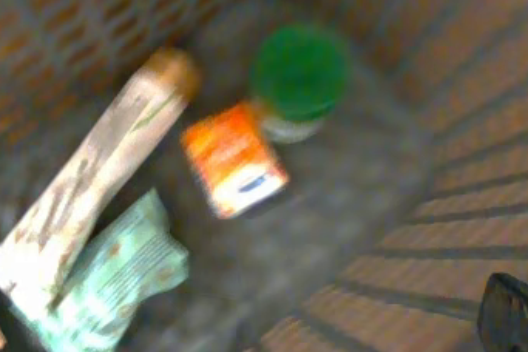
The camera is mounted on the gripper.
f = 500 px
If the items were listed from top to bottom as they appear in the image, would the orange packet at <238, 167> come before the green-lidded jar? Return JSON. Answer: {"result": "no"}
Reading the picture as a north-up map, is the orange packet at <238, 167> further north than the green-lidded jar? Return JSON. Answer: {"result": "no"}
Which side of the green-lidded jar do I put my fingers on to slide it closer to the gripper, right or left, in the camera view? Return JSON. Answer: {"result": "right"}
